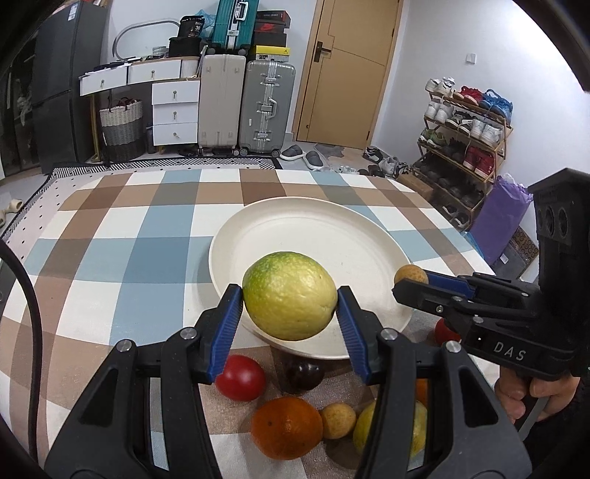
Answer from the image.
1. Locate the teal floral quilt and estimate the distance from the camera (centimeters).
I can't see the teal floral quilt here.
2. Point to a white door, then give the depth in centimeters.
I'd need a view that shows the white door, and this one doesn't.
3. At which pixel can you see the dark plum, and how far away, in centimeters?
305,373, 12.3 cm
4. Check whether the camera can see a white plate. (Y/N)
Y
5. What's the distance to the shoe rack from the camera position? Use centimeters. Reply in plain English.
Maybe 114.5 cm.
